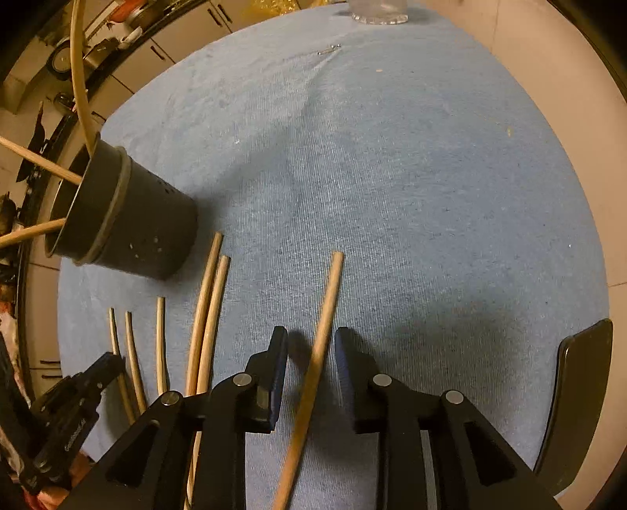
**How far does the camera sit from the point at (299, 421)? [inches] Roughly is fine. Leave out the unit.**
5

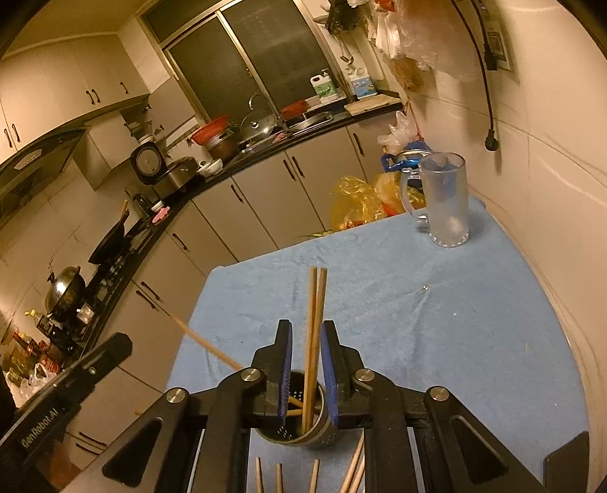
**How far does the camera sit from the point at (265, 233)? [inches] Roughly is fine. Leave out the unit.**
66

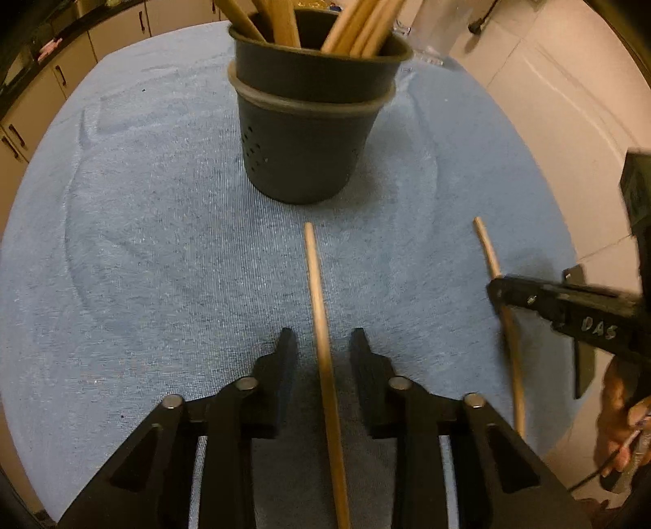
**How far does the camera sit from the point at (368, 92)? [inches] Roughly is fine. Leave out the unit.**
3

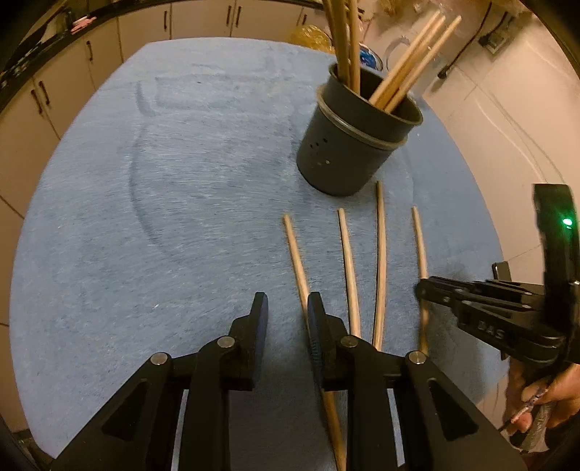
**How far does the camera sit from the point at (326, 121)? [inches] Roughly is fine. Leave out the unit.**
6

